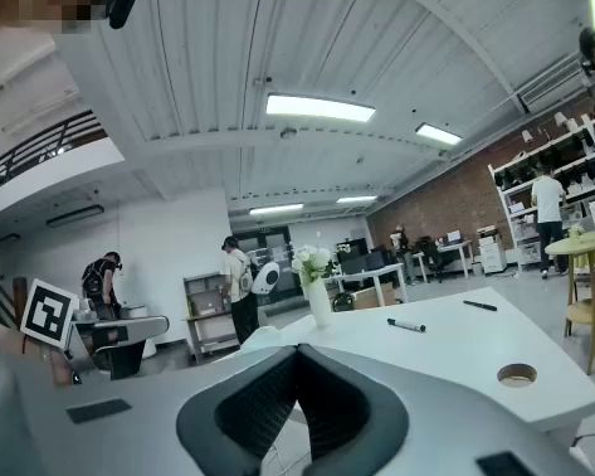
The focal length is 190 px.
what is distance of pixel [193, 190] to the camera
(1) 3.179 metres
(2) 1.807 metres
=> 1
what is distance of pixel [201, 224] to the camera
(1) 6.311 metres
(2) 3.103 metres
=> 2
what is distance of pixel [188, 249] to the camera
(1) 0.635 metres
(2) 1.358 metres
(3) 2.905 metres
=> 3
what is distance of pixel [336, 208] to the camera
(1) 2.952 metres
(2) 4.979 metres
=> 2
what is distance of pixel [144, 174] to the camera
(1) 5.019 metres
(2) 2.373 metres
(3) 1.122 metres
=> 2
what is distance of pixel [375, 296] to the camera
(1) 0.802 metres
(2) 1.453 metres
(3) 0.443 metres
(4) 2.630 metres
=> 4
